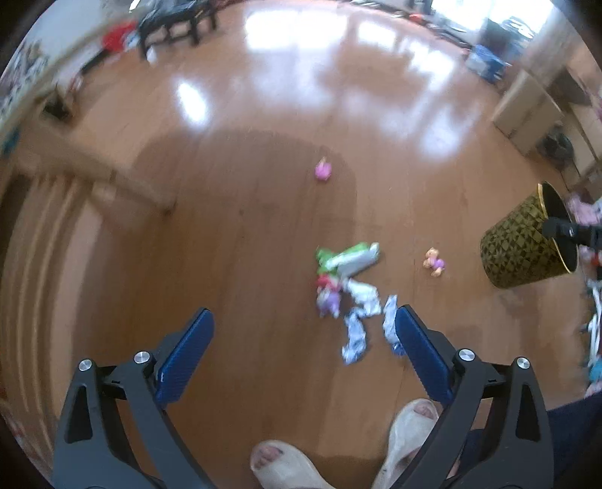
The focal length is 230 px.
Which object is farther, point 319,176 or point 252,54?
point 252,54

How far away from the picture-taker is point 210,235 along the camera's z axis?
1.564 feet

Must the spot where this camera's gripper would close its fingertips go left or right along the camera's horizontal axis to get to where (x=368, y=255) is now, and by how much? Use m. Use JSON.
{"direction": "right", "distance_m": 0.137}

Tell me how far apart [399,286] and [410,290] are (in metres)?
0.030

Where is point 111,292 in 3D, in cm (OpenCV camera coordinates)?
(-45.7, 11.8, 40.8)

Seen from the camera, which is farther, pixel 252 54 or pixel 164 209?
pixel 252 54

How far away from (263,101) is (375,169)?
42.0 centimetres

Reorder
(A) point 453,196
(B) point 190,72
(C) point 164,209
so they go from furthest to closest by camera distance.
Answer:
(B) point 190,72
(A) point 453,196
(C) point 164,209

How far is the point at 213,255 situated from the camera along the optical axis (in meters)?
0.463

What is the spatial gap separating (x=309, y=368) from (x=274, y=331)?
0.101 meters

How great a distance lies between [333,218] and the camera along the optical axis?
511mm

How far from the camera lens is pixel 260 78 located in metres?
0.703

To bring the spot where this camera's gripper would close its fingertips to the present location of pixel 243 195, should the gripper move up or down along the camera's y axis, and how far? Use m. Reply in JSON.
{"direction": "up", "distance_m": 0.144}

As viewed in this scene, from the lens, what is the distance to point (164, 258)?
450mm

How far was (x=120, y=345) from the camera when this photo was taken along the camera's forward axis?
14.54 inches

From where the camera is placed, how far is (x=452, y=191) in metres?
0.578

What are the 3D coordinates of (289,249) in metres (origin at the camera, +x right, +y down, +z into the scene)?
(-0.026, 0.013, 0.479)

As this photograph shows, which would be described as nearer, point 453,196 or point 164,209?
point 164,209

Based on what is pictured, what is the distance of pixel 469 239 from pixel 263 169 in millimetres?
588

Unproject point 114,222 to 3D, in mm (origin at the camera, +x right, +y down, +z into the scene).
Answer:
(-503, -56, 469)

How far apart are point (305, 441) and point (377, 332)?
0.916ft

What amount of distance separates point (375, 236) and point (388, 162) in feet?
0.774

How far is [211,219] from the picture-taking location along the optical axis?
49.0cm

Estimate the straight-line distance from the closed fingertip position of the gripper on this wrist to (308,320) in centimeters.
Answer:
32.3

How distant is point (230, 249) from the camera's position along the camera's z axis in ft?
1.542

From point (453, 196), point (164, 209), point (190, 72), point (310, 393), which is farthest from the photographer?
point (190, 72)

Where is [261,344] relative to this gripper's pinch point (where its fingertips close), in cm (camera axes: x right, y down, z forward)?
(-7.6, 15.9, 27.8)
